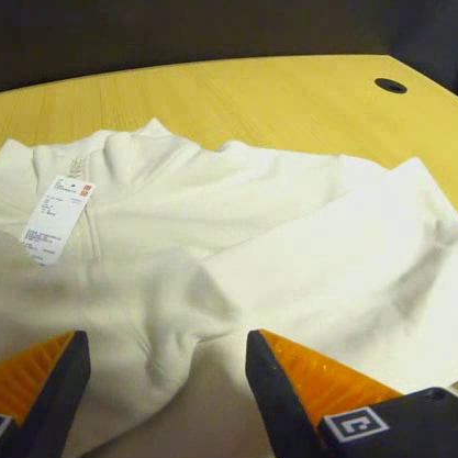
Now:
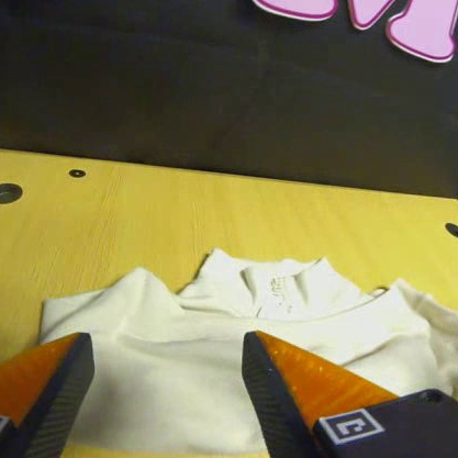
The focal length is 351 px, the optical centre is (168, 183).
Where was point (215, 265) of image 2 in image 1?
[3, 158]
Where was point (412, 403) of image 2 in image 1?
on the gripper
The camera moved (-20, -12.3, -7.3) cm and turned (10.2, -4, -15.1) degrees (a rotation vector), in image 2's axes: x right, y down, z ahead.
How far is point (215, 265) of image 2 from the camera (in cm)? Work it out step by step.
In image 1: (3, 158)
Lens distortion: too large to triangulate
Depth ≈ 41.1 cm
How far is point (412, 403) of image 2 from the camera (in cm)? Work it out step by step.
In image 1: it moves with the camera, so can't triangulate
Depth ≈ 6.6 cm
